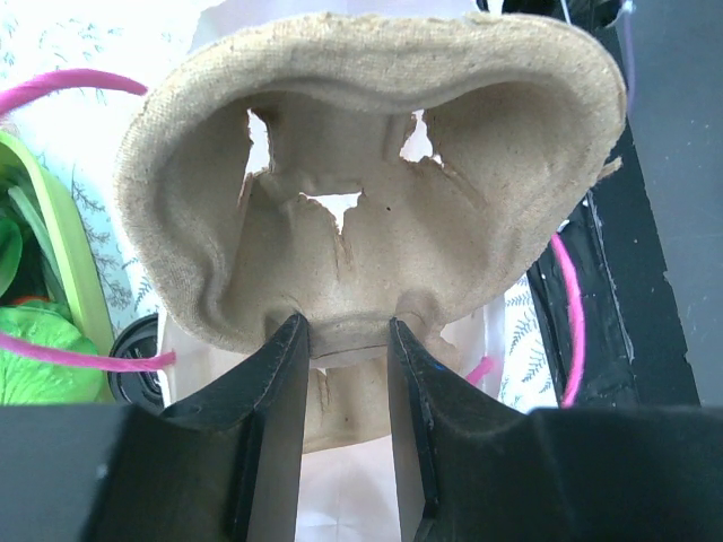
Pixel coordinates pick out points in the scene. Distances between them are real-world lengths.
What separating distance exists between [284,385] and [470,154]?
0.078 m

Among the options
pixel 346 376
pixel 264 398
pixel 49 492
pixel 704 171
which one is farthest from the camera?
pixel 704 171

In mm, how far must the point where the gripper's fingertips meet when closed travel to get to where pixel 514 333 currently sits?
318

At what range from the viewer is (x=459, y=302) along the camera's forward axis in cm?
14.3

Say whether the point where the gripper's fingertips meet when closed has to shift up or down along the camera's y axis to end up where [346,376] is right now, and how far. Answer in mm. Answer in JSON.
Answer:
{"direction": "down", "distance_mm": 21}

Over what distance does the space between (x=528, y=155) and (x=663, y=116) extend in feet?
1.408

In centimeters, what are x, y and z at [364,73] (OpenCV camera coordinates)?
(0.2, -3.3, 7.3)

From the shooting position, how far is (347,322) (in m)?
0.144

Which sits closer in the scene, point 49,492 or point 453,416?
point 49,492

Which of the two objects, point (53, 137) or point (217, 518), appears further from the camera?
point (53, 137)

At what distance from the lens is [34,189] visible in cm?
37.1

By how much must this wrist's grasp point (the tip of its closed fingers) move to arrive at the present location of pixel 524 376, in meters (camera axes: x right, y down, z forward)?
(0.166, 0.079, 0.273)

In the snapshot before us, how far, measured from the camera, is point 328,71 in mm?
73

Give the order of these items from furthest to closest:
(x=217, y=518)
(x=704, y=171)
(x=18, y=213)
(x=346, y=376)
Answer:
1. (x=704, y=171)
2. (x=18, y=213)
3. (x=346, y=376)
4. (x=217, y=518)

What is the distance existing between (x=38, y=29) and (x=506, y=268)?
531 mm

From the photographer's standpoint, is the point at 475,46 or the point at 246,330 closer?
the point at 475,46

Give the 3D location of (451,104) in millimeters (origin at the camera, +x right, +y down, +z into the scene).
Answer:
(26, -45, 116)

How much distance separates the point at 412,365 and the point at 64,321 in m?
0.308

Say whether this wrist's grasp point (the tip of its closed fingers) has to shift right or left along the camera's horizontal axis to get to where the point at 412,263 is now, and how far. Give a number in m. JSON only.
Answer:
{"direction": "right", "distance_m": 0.021}

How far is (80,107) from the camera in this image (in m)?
0.436

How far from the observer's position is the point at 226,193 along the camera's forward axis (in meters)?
0.112

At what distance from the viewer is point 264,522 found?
0.241ft

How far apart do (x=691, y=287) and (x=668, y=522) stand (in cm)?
49.6

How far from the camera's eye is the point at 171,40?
0.435 metres

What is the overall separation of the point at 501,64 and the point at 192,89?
0.171ft

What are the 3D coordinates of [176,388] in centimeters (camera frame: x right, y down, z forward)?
(-6.6, 4.3, 16.5)

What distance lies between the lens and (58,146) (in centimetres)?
43.6
